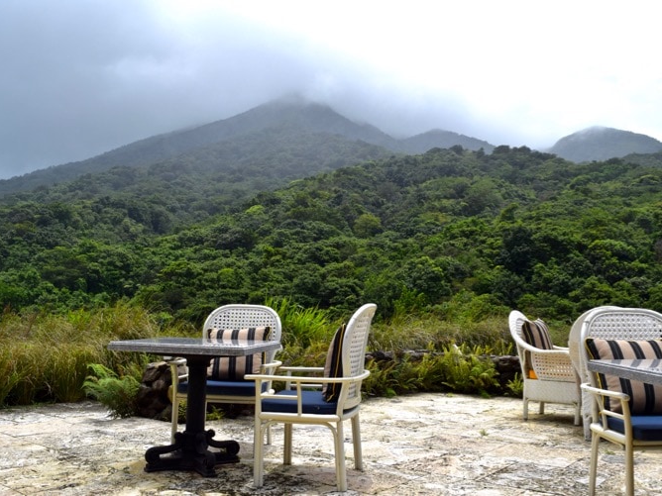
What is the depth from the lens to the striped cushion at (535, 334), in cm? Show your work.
Edge pixels: (526, 318), (552, 348)
Actual span across the line of sight ≈ 33.8 cm
Span in the image = sqrt((552 - 526)^2 + (348 - 318)^2) = 40 px
Focal length ≈ 670 px
Distance = focal length * actual span / span in the image = 670 * 33.8 / 40 = 566.1 cm
